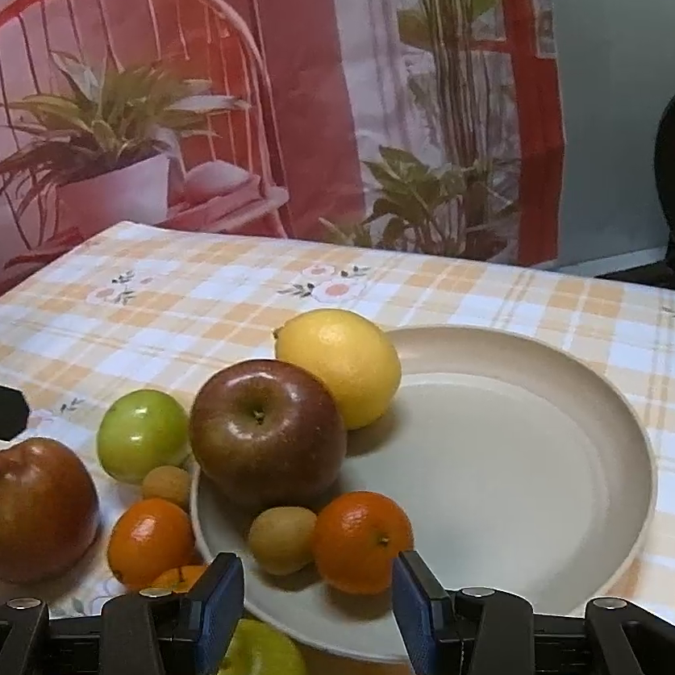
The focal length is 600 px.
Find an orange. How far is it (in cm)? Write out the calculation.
Position in the image: (360, 531)
Endpoints: (331, 586), (386, 496)
Apparent span = sqrt((386 - 331)^2 + (586 - 496)^2) = 105 px
Actual span: about 3.8 cm
Distance from the camera = focal length * actual span / apparent span = 600 * 3.8 / 105 = 21.7 cm
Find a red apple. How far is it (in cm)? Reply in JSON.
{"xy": [29, 499], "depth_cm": 23.2}
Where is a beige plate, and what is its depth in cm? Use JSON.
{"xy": [517, 463], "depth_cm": 26.0}
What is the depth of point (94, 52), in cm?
55.6
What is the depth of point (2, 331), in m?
0.48
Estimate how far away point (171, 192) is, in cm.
69.2
